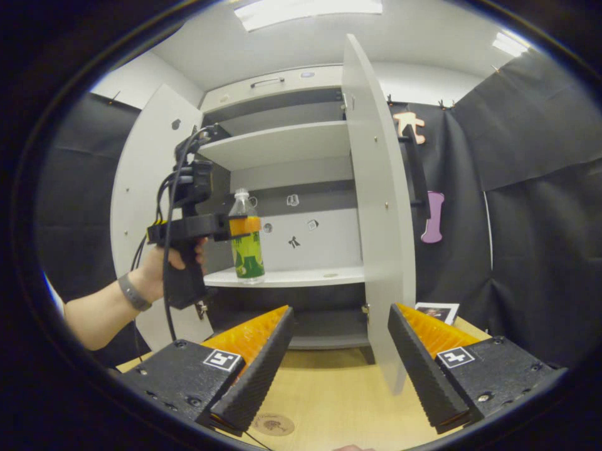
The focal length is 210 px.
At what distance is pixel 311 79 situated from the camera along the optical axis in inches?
19.04

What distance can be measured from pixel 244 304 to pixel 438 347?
0.91 meters

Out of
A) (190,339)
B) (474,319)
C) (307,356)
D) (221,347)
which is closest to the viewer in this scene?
(221,347)

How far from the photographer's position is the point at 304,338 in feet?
1.81

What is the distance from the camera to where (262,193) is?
82.2 centimetres

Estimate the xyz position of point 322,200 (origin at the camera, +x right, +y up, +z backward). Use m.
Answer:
(0.083, 0.114, -0.779)

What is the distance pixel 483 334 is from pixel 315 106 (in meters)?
1.13

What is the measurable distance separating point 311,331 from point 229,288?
378mm

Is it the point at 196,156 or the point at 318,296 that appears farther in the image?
the point at 318,296

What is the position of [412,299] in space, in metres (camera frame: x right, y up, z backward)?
(0.114, -0.089, -0.173)

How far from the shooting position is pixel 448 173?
830 mm

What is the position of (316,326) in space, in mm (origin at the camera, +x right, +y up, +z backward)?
(44, -406, -632)

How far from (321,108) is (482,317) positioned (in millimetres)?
1499

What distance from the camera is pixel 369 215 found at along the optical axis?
13.03 inches

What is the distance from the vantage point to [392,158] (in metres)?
0.18

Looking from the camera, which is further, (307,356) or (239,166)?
(239,166)

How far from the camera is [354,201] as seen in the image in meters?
0.76

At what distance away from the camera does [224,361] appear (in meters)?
0.07

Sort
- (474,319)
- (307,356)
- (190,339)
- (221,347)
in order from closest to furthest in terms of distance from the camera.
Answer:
(221,347)
(190,339)
(307,356)
(474,319)

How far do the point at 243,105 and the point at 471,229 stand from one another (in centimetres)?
121.9

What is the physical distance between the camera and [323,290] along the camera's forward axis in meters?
0.79

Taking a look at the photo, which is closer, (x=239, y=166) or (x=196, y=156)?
(x=196, y=156)

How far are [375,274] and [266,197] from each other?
0.61m
